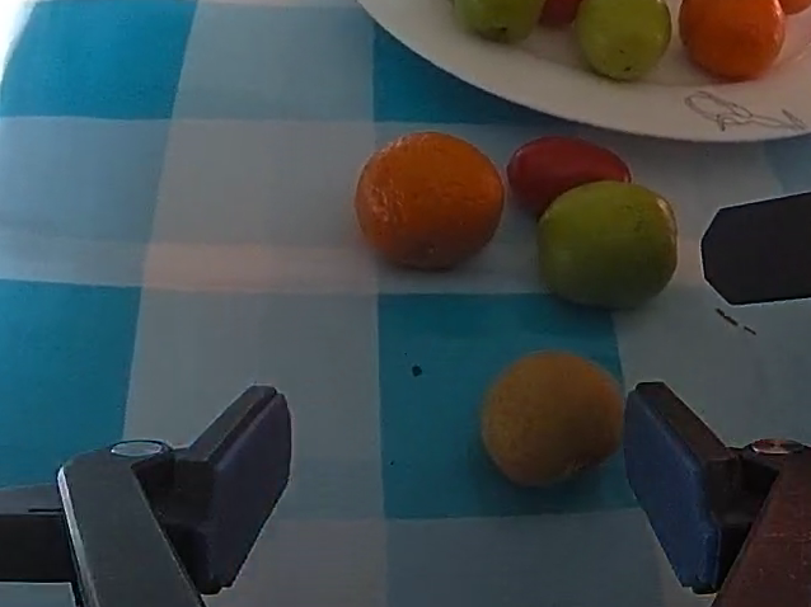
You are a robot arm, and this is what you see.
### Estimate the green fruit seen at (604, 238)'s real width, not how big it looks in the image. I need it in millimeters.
Something like 32 millimeters.

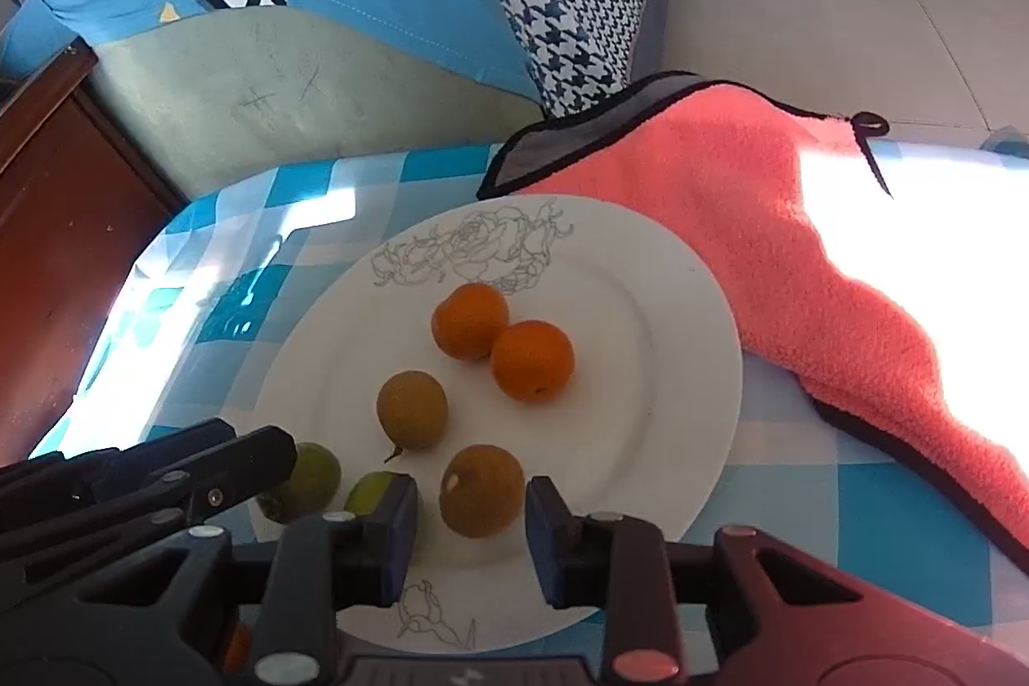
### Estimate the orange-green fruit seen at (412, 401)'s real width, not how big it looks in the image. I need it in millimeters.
Something like 27 millimeters.

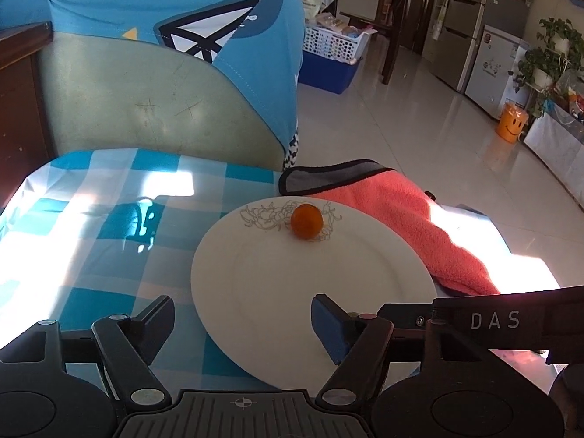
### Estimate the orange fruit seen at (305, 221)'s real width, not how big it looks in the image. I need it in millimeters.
Something like 31 millimeters.

